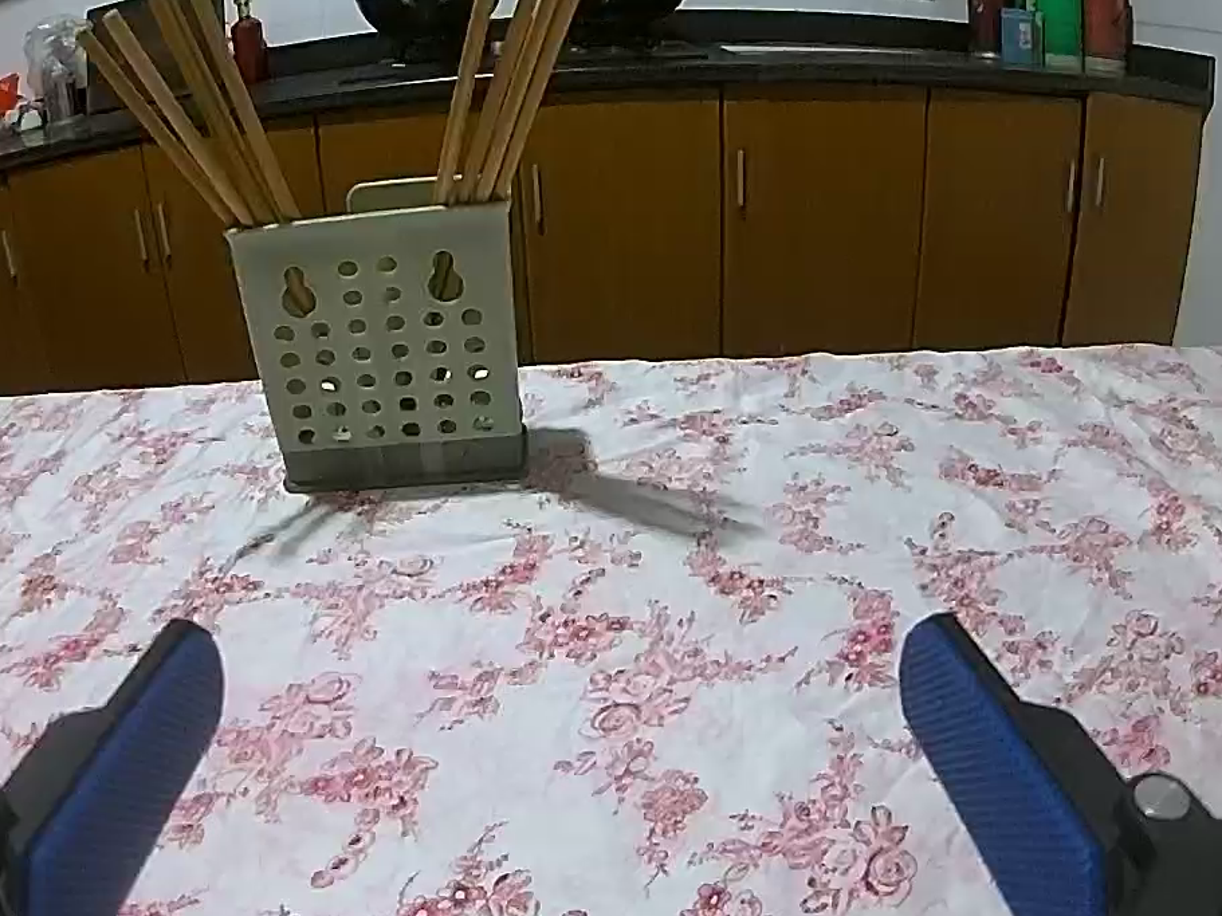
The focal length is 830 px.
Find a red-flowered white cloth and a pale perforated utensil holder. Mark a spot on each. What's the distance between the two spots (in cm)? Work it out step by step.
Red-flowered white cloth: at (565, 908), depth ≈ 20.7 cm
Pale perforated utensil holder: at (378, 309), depth ≈ 38.3 cm
Offset in the image plane ≈ 21.0 cm
Depth offset = 38.3 - 20.7 = 17.6 cm
Total distance = √(offset in the image plane² + depth offset²) = √(21.0² + 17.6²) = 27.4 cm
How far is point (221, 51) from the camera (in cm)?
31.4
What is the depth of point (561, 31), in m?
0.303
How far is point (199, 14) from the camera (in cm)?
30.1
